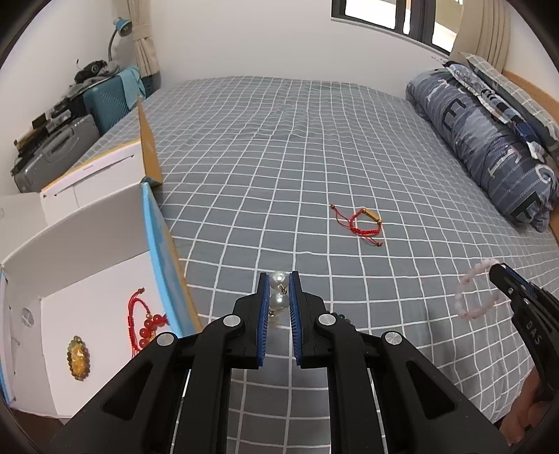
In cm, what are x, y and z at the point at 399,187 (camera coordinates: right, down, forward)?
(28.6, -9.9, 44.0)

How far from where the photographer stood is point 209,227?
1.090 ft

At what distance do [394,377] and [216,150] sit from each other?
56.7cm

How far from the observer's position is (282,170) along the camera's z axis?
1.499ft

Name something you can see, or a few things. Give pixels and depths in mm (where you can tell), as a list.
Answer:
- open white box [87,279]
- red cord bracelet [363,224]
- checked bed [314,147]: 543 mm

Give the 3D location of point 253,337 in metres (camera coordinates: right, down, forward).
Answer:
(-0.009, 0.040, 0.072)

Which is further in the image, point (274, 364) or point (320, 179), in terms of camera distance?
point (320, 179)

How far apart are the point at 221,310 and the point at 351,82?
1.185m

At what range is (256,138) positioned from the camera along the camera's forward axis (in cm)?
56.9

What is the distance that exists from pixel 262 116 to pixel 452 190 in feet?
2.185

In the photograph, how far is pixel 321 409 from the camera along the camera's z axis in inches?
6.59

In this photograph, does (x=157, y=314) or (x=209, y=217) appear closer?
(x=157, y=314)

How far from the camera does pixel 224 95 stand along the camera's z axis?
0.798 metres

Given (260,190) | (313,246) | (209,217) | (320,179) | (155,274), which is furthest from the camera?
(320,179)

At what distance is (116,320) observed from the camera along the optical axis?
0.214m

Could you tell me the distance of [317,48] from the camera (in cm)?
77.6

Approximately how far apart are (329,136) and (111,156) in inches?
23.47

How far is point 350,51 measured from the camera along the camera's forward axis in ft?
2.482
